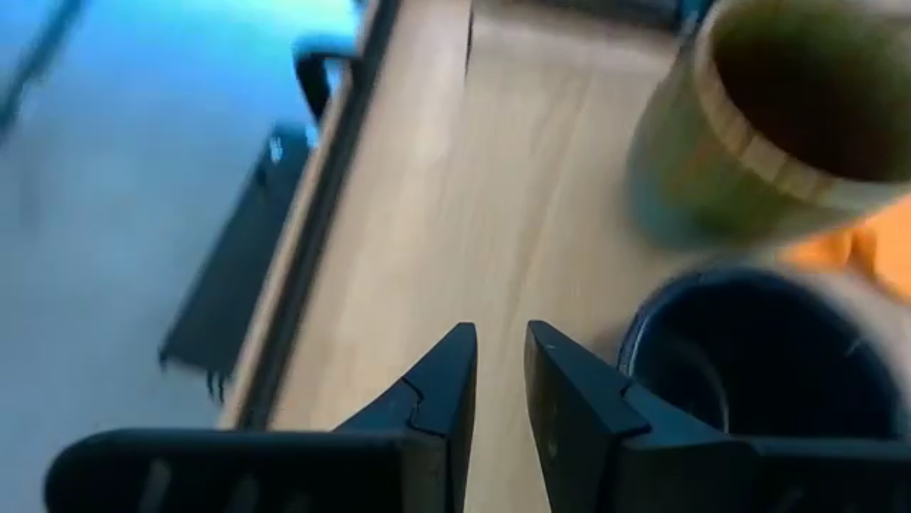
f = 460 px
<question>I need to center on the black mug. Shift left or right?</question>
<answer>Right, as far as I can tell.</answer>
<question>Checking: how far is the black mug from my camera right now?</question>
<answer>It's about 8.7 inches away.</answer>
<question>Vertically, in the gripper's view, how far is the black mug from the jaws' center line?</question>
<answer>That's 2.6 inches down, gripper frame.</answer>
